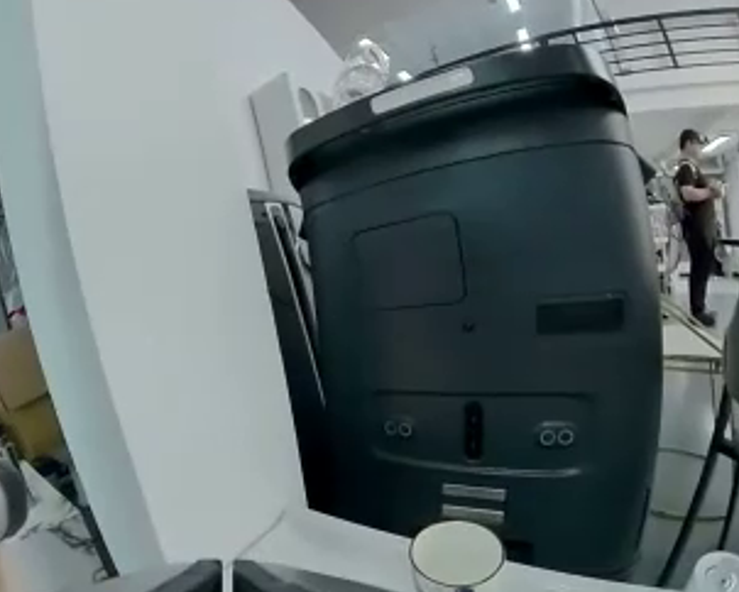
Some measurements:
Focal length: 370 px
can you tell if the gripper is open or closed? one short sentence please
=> the dark parts at the bottom edge have only a narrow gap between them, so it looks closed or nearly closed.
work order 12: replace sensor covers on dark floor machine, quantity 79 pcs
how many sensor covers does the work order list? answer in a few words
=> 79 pcs
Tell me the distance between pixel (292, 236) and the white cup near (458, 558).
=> ~87.0cm
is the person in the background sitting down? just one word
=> no
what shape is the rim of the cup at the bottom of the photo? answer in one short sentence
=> the rim of the cup is round.
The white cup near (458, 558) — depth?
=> ~26.3cm
